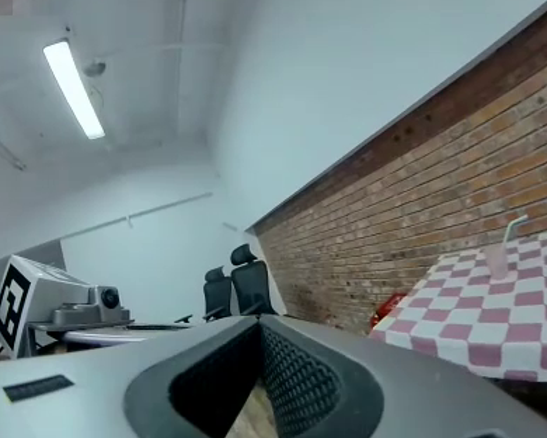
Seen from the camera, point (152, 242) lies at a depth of 2.65 meters.
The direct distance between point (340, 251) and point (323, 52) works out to 1.35 meters.
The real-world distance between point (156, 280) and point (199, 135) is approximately 2.33 meters.
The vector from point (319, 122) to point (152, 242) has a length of 2.59 meters.
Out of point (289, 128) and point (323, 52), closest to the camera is point (323, 52).
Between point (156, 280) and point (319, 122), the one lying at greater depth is point (156, 280).
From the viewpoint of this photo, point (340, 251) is 1.62 meters away.
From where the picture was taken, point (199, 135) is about 3.21 meters away.
